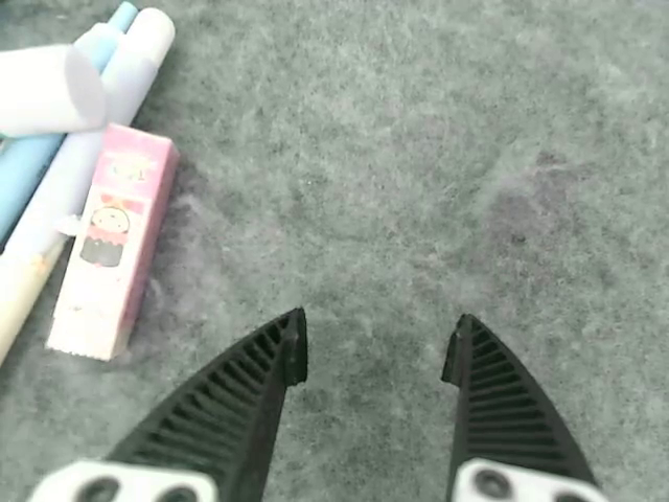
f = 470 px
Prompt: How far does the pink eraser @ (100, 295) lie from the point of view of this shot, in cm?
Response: That's 12 cm.

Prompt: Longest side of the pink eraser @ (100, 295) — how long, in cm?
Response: Maybe 6 cm.

